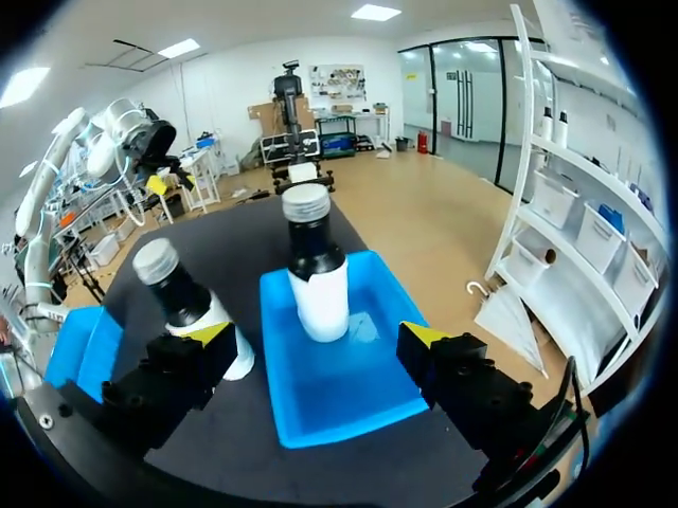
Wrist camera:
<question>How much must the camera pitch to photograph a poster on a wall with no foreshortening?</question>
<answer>39°</answer>
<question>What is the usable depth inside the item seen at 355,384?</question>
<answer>0.071 m</answer>
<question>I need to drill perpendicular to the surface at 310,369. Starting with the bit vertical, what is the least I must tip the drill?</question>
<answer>1°</answer>
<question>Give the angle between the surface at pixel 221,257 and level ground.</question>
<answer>0°</answer>
